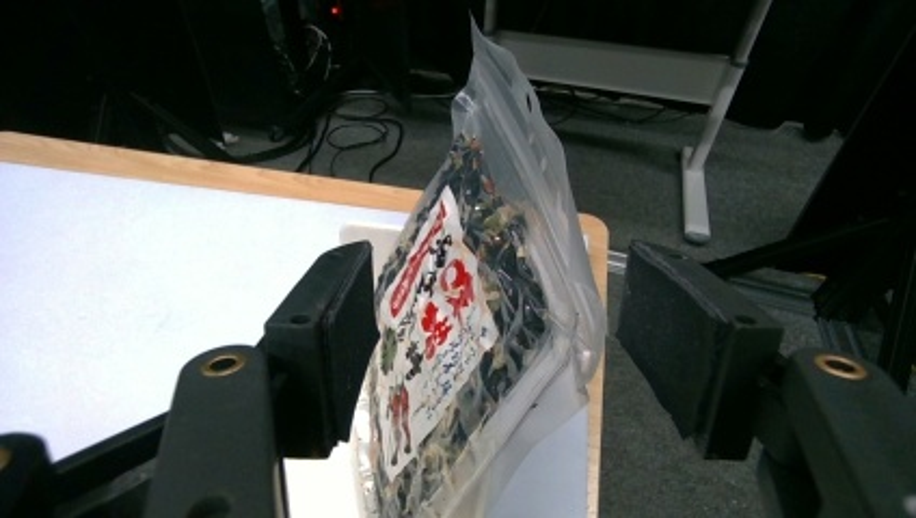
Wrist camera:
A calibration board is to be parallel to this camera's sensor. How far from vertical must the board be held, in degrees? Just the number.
46
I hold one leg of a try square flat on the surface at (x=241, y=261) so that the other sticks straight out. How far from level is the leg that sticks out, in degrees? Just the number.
90
